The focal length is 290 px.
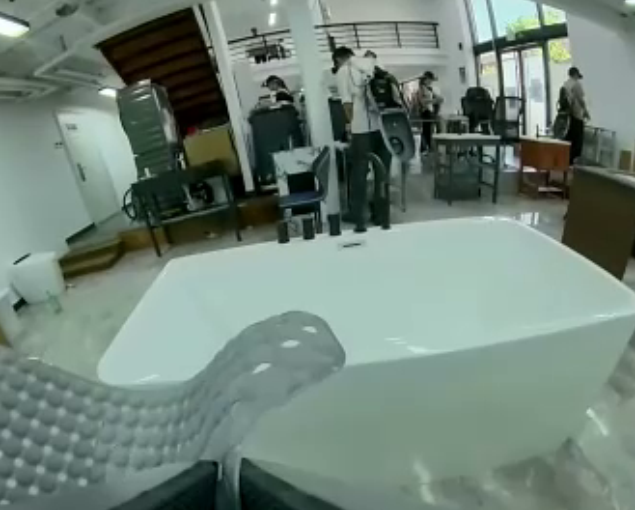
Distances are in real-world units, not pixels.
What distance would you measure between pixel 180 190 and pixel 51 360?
6.967 feet

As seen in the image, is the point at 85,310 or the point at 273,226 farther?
the point at 273,226

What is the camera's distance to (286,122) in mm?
3178

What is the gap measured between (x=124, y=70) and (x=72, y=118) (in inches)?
55.53

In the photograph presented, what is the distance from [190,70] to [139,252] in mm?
2523

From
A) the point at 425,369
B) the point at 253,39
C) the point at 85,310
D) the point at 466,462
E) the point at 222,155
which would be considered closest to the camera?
the point at 425,369

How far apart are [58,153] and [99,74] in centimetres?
133.7

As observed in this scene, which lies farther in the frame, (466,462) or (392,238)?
(392,238)

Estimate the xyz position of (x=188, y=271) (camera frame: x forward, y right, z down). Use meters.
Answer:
(0.998, -0.469, 0.050)

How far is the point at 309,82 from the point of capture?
112.97 inches

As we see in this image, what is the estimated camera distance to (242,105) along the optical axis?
10.728 feet

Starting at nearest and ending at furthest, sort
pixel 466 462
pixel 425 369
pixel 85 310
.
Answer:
pixel 425 369 < pixel 466 462 < pixel 85 310

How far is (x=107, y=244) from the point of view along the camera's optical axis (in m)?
2.928

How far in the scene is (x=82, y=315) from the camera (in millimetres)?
1798

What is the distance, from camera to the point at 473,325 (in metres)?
0.597

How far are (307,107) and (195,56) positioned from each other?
5.785 feet

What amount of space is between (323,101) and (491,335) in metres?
2.936

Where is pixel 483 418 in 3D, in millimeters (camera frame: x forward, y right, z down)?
(631, 424, 365)

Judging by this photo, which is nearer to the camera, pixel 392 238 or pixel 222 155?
pixel 392 238

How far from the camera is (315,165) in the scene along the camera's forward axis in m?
2.571

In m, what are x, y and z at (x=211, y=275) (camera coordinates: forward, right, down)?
(0.946, -0.357, 0.063)

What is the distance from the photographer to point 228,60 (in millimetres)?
3044

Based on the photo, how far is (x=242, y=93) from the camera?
3.319 metres
